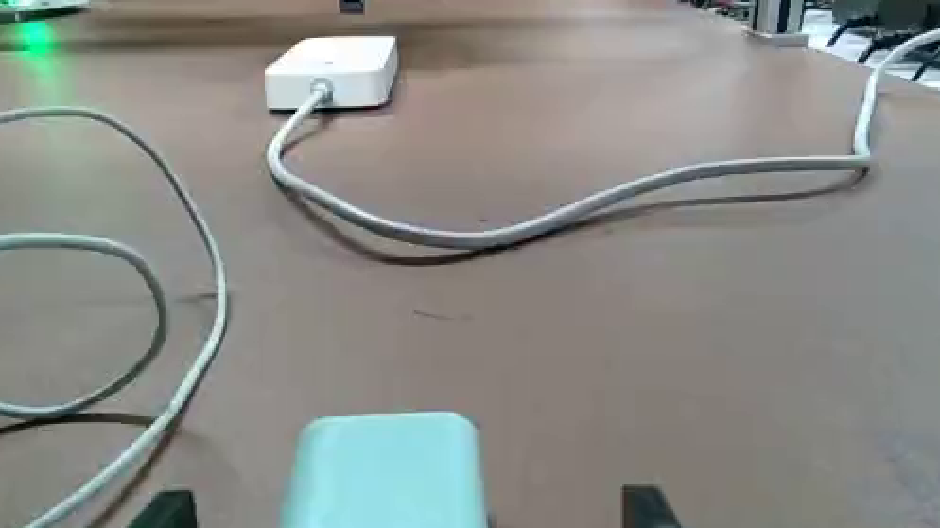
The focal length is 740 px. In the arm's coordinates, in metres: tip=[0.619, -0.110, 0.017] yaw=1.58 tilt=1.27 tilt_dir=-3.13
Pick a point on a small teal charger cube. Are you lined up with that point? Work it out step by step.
Small teal charger cube: at (379, 525)
Going straight down, the gripper lands at: (416, 494)
Gap right in the image: about -0.006 m
Gap up in the image: about -0.017 m
Image right, in the arm's axes = (cos(yaw), sin(yaw)) = (cos(1.58), sin(1.58)) = (-0.009, 1.000)
Image up, in the arm's axes = (-sin(yaw), cos(yaw)) = (-1.000, -0.009)
Move = gap right * image right + gap up * image up = -0.006 * (-0.009, 1.000) + (-0.017) * (-1.000, -0.009) = (0.017, -0.006) m
Target = tip + move = (0.619, -0.110) + (0.017, -0.006) = (0.636, -0.116) m
Distance to move = sqrt(0.017^2 + (-0.006)^2) = 0.018 m
Lined up (within 0.02 m)? 0.018 < 0.02, so yes
